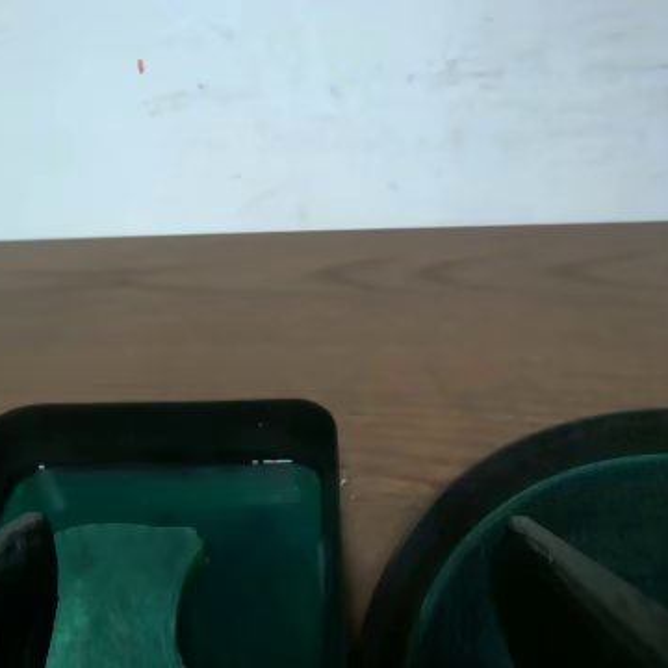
**Question:** how far from the green sponge are the gripper tips right now
Measure in millimeters. No need to be exact.
**Answer:** 177 mm.

